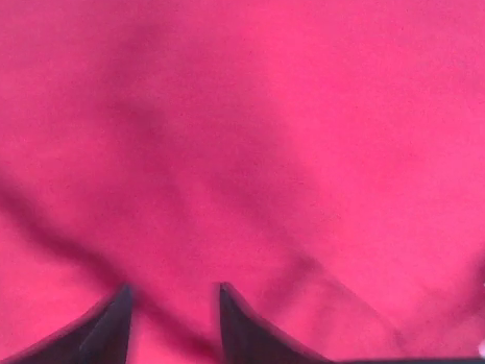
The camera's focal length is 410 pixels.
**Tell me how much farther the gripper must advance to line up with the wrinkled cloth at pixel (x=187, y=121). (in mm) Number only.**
54

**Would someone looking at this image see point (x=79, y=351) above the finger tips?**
no

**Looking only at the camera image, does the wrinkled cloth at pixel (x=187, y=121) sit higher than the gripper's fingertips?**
yes

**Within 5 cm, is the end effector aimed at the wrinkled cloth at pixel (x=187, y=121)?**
yes

